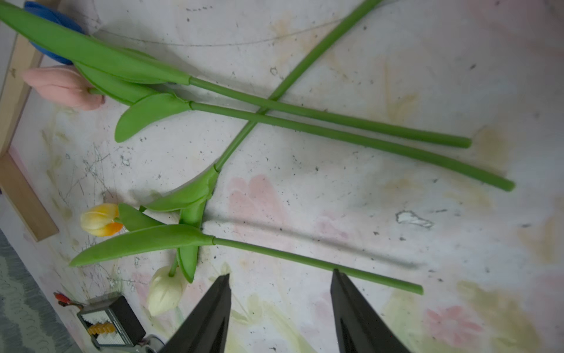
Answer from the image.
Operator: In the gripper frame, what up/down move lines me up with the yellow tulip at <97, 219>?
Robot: 42 millimeters down.
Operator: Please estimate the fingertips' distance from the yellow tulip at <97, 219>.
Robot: 214 millimeters.
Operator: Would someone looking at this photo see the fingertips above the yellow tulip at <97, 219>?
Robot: No.
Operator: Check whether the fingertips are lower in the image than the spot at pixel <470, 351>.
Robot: No.
